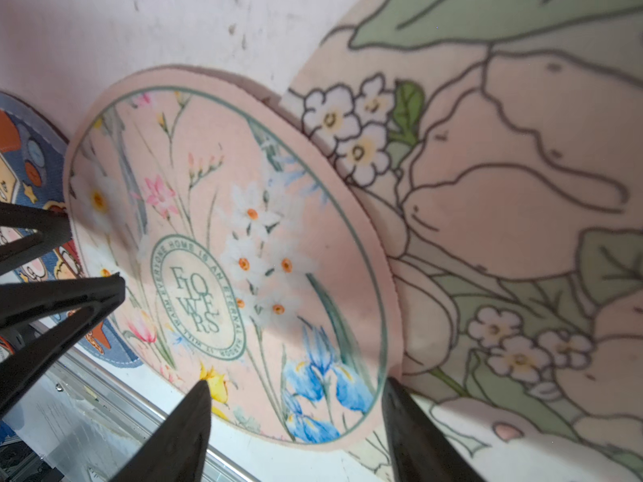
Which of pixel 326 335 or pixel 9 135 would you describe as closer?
pixel 326 335

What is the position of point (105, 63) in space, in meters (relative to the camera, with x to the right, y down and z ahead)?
(-0.085, -0.065, 0.099)

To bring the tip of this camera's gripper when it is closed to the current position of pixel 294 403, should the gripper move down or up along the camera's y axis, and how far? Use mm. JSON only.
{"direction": "down", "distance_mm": 25}

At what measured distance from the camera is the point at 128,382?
0.687 feet

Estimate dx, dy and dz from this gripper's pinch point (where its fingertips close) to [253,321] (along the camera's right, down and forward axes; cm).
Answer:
(-2.5, -1.5, 2.9)

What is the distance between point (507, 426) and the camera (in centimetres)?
9.5

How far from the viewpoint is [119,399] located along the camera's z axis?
0.230 meters

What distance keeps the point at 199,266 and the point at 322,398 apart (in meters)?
0.081

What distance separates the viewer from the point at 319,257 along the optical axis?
97 millimetres

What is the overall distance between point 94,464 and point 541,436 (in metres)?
0.538

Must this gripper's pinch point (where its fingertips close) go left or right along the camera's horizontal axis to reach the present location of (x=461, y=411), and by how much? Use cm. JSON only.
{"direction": "right", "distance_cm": 5.6}

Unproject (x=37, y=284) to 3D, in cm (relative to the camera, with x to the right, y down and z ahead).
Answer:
(-11.3, 1.6, 9.9)

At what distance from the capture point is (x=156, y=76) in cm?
9.2

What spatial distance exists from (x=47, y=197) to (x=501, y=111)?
0.225m

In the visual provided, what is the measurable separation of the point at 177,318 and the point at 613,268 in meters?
0.174

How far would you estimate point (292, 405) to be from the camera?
13.6cm

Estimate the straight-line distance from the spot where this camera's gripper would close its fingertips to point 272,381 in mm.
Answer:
47

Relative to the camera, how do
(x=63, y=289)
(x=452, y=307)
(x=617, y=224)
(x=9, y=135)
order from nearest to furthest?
(x=617, y=224) < (x=452, y=307) < (x=63, y=289) < (x=9, y=135)

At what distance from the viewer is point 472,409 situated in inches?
3.84

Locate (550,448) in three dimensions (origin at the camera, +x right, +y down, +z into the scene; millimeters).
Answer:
(73, 62, 92)

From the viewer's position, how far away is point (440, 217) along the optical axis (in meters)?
0.078

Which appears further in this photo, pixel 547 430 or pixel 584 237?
pixel 547 430

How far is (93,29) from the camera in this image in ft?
0.313

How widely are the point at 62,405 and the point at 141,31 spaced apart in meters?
0.431

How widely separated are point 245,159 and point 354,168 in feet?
0.125

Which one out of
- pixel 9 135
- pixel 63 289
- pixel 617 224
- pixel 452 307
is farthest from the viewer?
pixel 9 135

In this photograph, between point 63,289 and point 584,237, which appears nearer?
point 584,237
